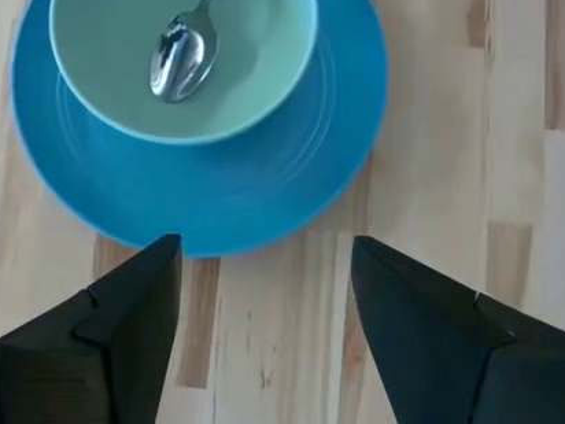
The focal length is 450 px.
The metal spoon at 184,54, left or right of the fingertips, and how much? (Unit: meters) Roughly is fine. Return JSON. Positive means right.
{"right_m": -0.04}
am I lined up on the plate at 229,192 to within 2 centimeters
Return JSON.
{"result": false}
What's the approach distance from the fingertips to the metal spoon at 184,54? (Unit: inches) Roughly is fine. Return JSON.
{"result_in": 8}
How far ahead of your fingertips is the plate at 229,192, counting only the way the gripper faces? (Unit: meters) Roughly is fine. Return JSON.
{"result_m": 0.19}
